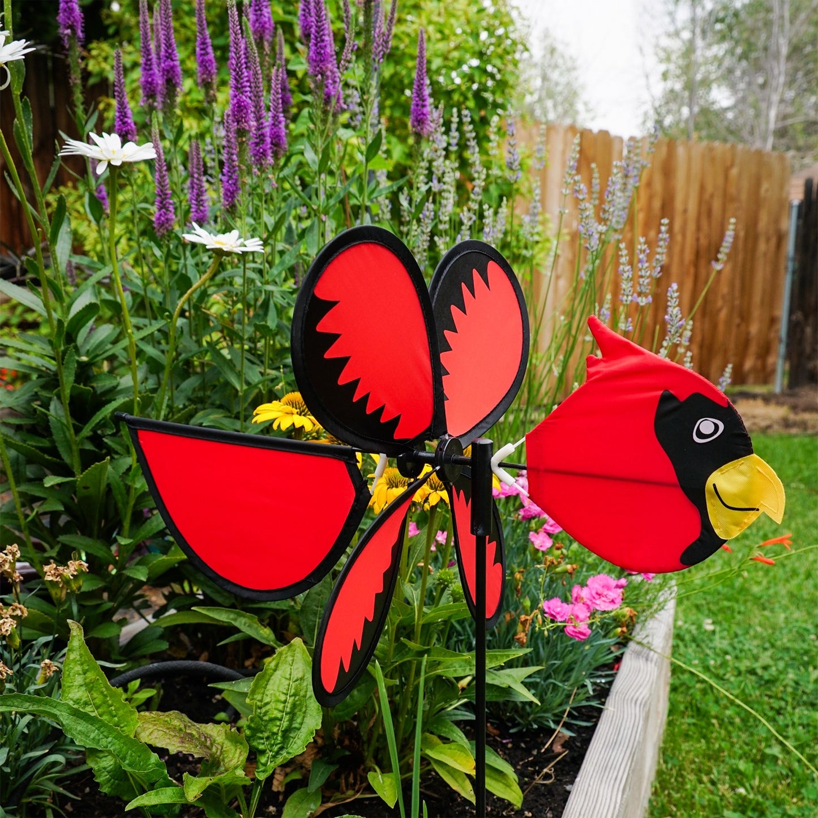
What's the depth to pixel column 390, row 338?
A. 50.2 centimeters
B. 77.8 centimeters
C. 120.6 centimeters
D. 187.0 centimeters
B

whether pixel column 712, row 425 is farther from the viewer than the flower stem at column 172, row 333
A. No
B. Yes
A

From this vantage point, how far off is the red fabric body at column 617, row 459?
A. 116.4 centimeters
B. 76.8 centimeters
B

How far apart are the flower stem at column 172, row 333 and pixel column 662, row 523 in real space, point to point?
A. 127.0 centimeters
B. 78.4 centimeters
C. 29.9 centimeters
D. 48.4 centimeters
D

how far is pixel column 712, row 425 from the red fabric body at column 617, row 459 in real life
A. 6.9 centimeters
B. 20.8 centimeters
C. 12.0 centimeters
A

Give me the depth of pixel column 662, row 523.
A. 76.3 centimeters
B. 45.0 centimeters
A

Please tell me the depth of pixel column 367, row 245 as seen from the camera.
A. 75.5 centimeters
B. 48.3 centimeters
A

